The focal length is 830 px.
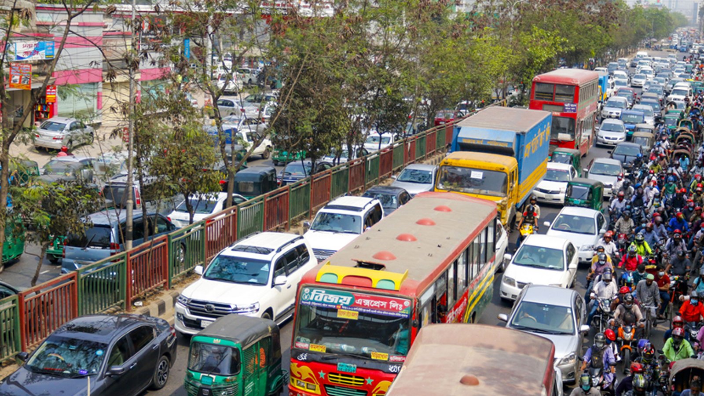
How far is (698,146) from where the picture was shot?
1501 inches

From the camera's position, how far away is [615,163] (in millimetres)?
31328

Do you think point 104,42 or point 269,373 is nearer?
point 269,373

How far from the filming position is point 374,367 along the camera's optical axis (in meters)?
10.6

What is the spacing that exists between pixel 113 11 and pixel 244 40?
31.5ft

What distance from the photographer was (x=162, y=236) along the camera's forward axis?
16625 mm

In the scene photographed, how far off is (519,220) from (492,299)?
5.53 metres

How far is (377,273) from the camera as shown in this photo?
1116 cm

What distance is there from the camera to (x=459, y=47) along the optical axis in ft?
119

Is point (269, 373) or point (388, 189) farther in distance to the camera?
point (388, 189)

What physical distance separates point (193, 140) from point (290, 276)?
4.32 metres

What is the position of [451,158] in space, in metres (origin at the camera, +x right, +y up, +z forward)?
(2.61, 1.03, 21.67)

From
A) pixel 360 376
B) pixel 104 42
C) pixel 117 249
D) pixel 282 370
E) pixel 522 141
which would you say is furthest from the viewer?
pixel 104 42

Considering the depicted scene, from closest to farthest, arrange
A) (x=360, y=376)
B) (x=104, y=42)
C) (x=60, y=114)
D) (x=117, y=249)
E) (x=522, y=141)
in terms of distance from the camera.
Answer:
(x=360, y=376) < (x=117, y=249) < (x=522, y=141) < (x=104, y=42) < (x=60, y=114)

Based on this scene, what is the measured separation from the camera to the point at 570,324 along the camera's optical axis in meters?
14.3

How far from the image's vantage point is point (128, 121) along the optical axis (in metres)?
17.6

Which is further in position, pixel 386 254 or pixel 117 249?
pixel 117 249

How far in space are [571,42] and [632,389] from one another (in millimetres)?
57565

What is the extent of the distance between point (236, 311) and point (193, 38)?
9.28 meters

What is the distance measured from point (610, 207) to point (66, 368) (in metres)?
17.6

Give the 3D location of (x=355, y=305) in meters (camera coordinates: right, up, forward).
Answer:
(0.05, -1.41, 10.85)

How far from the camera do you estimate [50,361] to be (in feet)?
37.9

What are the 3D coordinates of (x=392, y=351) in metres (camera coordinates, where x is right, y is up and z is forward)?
(0.52, -1.99, 10.70)
